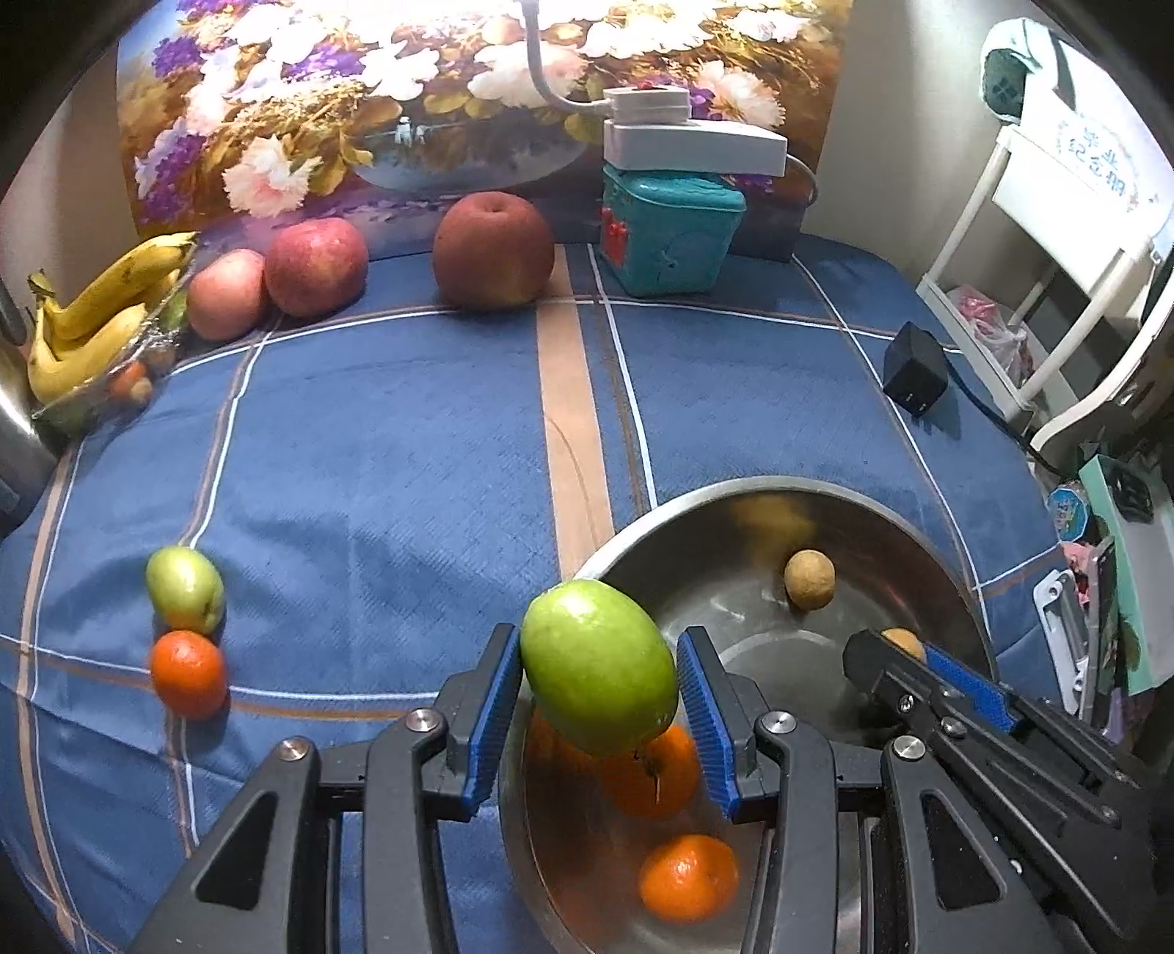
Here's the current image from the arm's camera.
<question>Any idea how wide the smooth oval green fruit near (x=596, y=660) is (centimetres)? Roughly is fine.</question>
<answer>Around 3 cm across.</answer>
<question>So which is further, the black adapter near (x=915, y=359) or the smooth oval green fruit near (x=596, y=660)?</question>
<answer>My answer is the black adapter.</answer>
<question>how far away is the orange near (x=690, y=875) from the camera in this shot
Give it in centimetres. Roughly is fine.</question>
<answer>11 cm.</answer>
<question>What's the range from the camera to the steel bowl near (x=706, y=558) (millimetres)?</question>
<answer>About 183 mm from the camera.</answer>
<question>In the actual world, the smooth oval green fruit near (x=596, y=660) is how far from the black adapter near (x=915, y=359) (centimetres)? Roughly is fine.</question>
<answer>Straight line: 29 cm.</answer>
